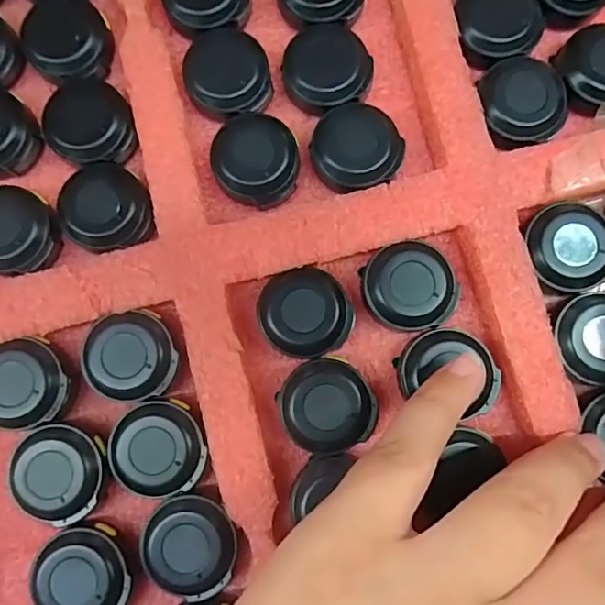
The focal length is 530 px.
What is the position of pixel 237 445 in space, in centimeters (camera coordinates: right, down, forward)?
(-2.0, 4.4, 16.4)

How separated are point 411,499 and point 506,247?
88 mm

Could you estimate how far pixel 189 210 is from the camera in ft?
0.57

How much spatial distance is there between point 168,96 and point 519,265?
12.8 cm

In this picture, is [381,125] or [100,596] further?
[381,125]

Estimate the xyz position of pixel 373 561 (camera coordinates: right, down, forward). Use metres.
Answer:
(0.016, 0.057, 0.117)

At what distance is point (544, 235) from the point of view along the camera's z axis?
172mm

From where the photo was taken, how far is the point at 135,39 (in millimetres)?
180

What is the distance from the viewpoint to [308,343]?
0.554ft

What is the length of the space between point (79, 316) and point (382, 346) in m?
0.10

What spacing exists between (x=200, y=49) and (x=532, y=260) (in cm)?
13.2

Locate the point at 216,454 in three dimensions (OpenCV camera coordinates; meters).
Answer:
(-0.027, 0.047, 0.165)

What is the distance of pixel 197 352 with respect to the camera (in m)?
0.17

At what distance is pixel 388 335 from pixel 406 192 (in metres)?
0.05

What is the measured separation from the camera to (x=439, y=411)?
13.9 centimetres

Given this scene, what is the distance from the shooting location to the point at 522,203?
0.570ft

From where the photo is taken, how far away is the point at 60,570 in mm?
160

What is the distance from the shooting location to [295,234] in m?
0.17

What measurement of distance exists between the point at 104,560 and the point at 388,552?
0.304 ft
